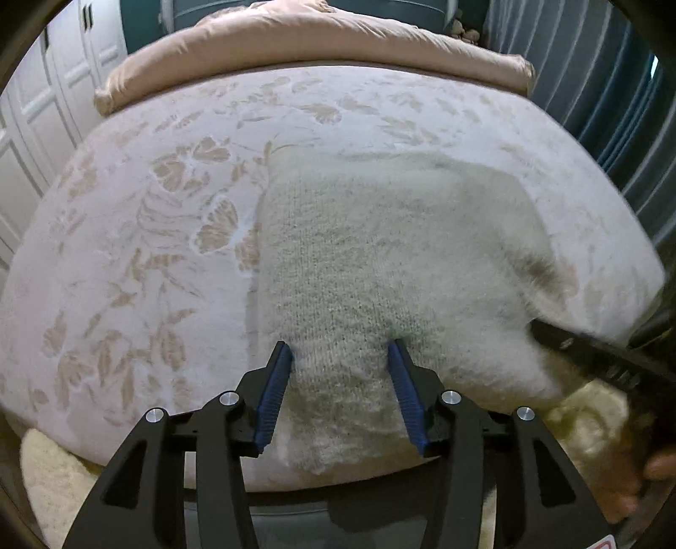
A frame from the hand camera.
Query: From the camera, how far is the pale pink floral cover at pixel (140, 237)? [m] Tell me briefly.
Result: 0.218 meters or so.
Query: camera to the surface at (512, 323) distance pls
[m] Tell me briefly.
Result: 0.138 meters or so.
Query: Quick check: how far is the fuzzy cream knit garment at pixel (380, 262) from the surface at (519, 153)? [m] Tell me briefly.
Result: About 0.474 meters, straight-line.
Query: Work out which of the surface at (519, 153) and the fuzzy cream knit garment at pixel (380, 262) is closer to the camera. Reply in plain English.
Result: The fuzzy cream knit garment at pixel (380, 262), by the look of it.
